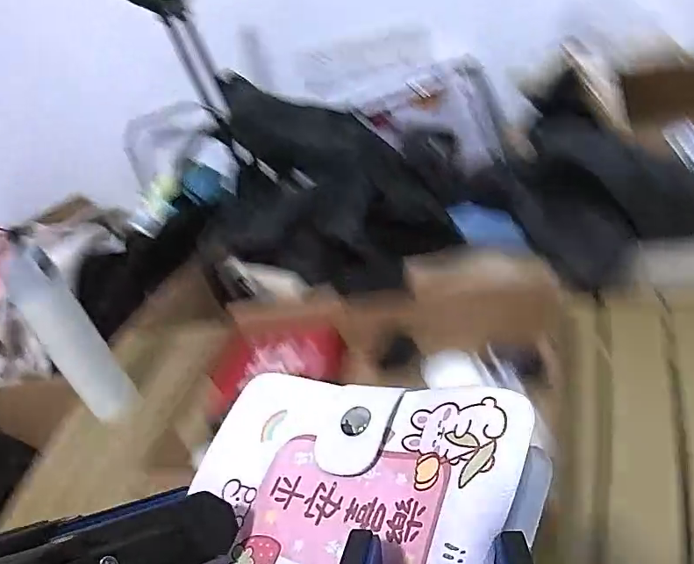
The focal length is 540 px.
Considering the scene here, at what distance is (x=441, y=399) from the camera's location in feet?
0.49

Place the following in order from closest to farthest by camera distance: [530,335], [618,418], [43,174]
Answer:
[618,418] < [530,335] < [43,174]

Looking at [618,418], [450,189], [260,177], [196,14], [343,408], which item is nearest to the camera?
[343,408]

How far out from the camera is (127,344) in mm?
730

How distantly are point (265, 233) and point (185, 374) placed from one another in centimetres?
21.5

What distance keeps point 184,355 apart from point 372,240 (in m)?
0.26

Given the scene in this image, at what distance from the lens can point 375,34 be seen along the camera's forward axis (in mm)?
913

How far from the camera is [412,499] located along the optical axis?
0.13 meters

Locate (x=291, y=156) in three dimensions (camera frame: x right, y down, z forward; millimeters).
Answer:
(-88, -195, 826)

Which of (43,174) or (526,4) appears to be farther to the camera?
(43,174)

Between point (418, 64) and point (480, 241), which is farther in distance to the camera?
point (418, 64)

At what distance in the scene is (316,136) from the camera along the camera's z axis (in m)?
0.81

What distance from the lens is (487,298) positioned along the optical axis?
42.3 centimetres

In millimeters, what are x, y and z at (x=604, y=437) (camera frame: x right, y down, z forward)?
(176, 102, 329)

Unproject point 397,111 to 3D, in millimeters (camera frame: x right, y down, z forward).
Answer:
(76, -289, 878)

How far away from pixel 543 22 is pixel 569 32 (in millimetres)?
45

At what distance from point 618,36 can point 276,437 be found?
2.826 ft

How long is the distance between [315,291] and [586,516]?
1.426 feet

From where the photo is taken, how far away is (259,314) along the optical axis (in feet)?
1.67

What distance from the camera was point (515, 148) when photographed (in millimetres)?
889

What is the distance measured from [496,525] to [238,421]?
0.344 feet

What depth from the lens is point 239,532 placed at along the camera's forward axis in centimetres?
15.9
